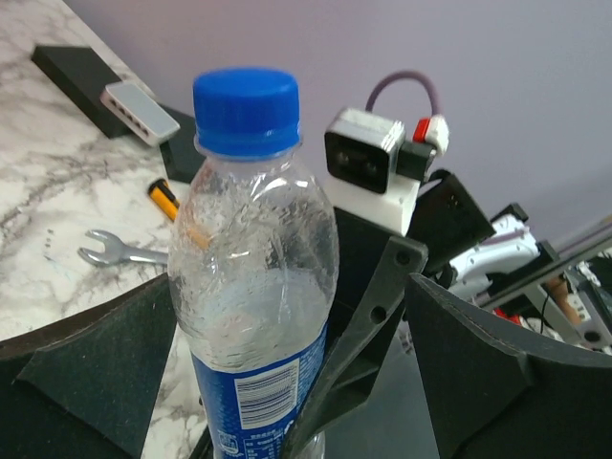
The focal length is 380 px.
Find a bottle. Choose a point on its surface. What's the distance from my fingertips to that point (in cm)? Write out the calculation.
Where the fingertips would meet: at (292, 281), depth ≈ 14.9 cm
Bottle: at (253, 258), depth ≈ 11.6 cm
Forward = object depth − fingertip depth = 11.6 − 14.9 = -3.3 cm
Right of the fingertips ≈ -1.0 cm
Down from the fingertips ≈ -1.1 cm
Total distance = √(forward² + right² + down²) = √((-3.3)² + (-1.0)² + (-1.1)²) = 3.6 cm
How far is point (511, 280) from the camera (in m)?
0.501
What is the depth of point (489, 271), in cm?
43.6
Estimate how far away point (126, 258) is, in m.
0.458
